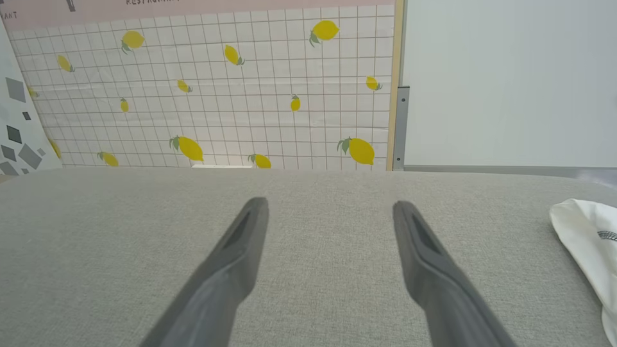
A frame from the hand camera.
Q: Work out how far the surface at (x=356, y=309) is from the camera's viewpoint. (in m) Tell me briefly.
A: The estimated depth of the surface at (x=356, y=309) from the camera is 0.252 m.
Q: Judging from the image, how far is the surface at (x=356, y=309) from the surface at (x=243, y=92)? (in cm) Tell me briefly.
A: Straight-line distance, the surface at (x=356, y=309) to the surface at (x=243, y=92): 85.8 cm.
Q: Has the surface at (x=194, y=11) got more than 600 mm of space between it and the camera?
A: Yes
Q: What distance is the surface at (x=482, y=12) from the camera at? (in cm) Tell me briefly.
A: The surface at (x=482, y=12) has a depth from the camera of 92.9 cm.
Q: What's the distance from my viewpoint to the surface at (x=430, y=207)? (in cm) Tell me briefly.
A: The z-distance from the camera to the surface at (x=430, y=207) is 38.0 cm.
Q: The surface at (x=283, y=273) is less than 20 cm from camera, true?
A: No
